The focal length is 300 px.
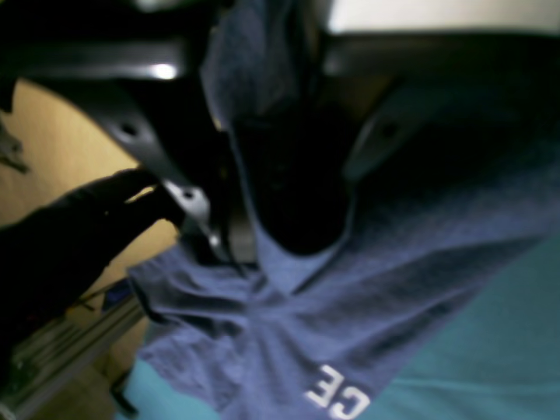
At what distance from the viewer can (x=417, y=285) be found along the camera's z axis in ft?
0.673

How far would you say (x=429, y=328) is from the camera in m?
0.221

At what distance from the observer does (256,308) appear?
266mm

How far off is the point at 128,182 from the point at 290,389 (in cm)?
111.4

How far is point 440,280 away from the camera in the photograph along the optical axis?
0.198 meters

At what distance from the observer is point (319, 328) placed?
25.6cm

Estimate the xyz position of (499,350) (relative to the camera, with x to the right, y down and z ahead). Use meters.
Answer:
(0.138, 0.089, 0.212)

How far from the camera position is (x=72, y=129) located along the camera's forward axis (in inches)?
59.21

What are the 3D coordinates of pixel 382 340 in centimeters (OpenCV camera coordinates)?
(7.5, 9.7, 23.7)

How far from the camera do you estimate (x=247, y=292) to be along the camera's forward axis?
0.842 ft

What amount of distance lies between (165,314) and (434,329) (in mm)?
248

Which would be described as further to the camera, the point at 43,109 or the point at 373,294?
the point at 43,109

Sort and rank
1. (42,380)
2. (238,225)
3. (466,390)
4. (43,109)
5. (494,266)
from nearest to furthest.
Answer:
1. (238,225)
2. (494,266)
3. (466,390)
4. (42,380)
5. (43,109)

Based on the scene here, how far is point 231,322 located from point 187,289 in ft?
0.181

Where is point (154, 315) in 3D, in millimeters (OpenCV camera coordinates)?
(-141, 119, 334)

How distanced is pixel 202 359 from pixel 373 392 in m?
0.175

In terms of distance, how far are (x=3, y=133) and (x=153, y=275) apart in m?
2.100

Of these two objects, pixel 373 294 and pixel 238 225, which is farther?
pixel 373 294

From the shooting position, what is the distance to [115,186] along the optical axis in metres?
1.122

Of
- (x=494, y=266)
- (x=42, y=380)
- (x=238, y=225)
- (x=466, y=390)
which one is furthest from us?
(x=42, y=380)

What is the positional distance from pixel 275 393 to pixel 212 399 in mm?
92

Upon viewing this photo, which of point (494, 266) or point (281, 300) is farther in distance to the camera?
point (281, 300)

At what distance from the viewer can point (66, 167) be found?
1638 millimetres
